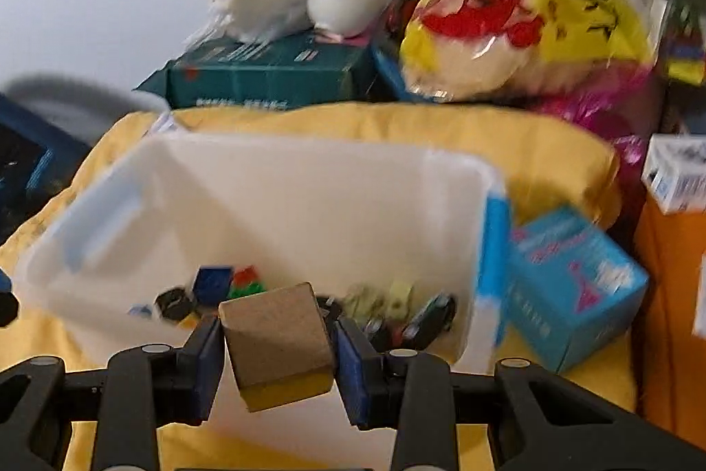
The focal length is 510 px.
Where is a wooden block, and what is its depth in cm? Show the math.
Location: (278, 346)
Opposite edges: (268, 291), (296, 401)
Size in the image = sqrt((296 - 268)^2 + (401 - 291)^2) = 114 px
Actual size: about 3.1 cm
Depth = focal length * actual size / size in the image = 510 * 3.1 / 114 = 13.9 cm
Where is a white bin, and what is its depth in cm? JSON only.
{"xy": [449, 188], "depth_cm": 32.1}
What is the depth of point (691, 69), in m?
0.33
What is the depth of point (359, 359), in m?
0.10
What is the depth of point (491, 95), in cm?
45.1
